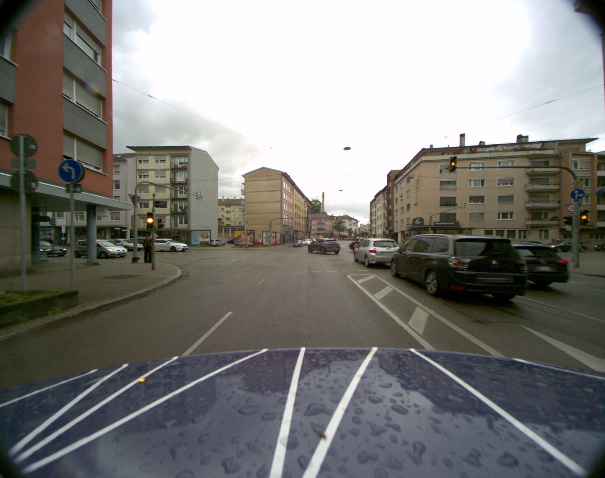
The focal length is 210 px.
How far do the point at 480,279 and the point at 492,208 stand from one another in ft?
138

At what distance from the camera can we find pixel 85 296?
6154mm

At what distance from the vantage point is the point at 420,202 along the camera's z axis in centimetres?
3767

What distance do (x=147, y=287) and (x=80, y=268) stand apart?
6220mm

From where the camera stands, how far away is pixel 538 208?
113 ft

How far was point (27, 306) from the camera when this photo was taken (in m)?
4.40

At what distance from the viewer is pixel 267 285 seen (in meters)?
7.86

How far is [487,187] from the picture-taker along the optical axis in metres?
35.4

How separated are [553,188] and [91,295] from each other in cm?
5477

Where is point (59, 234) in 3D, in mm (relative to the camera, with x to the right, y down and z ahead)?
(-46963, -1338, 40811)

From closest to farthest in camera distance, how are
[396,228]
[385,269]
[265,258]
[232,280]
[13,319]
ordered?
[13,319] < [232,280] < [385,269] < [265,258] < [396,228]

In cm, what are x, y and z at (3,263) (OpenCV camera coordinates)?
(-1081, 80, 764)

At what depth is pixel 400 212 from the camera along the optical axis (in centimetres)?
4889

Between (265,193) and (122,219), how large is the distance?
29.1 m

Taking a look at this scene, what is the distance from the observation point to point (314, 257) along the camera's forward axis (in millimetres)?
16893

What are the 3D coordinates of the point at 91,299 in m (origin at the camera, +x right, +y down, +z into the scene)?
(-5.97, 1.63, 5.98)

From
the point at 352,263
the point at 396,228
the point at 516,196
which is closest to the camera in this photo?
the point at 352,263

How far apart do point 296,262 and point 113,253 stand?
15.2 m

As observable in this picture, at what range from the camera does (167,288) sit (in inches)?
315

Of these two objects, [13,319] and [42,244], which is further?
[42,244]

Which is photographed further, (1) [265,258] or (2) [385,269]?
(1) [265,258]

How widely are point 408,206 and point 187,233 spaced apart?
1731 inches

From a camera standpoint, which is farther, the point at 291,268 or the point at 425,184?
the point at 425,184
